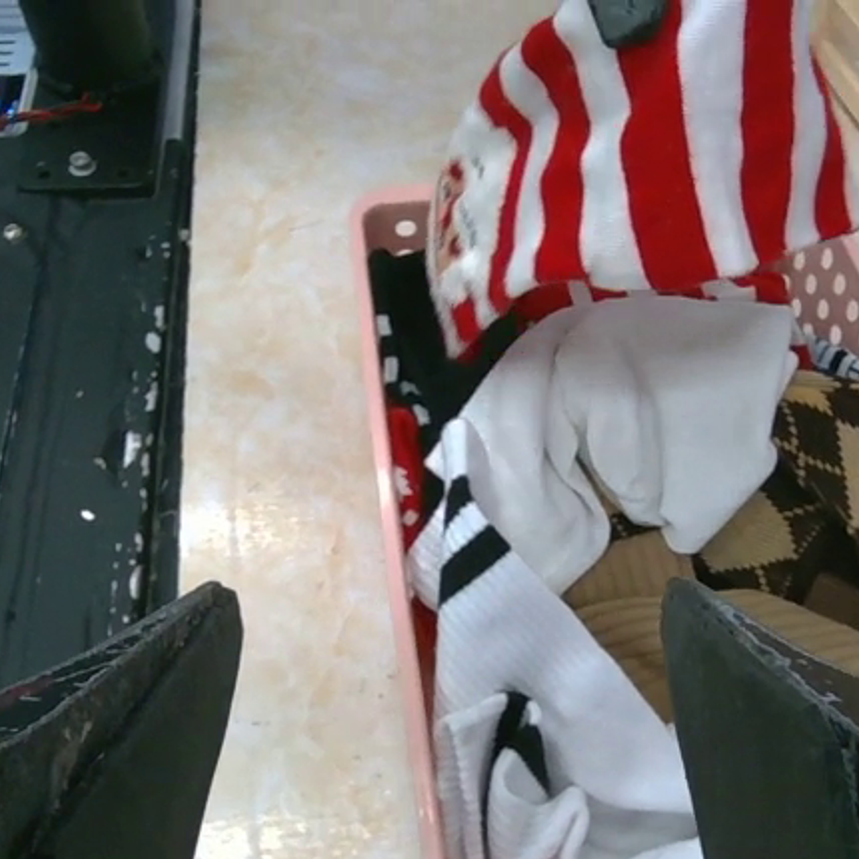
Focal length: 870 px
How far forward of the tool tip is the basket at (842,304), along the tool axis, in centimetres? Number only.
21.3

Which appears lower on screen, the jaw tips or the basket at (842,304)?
the jaw tips

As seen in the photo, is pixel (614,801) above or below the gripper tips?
below

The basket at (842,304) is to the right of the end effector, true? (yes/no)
yes

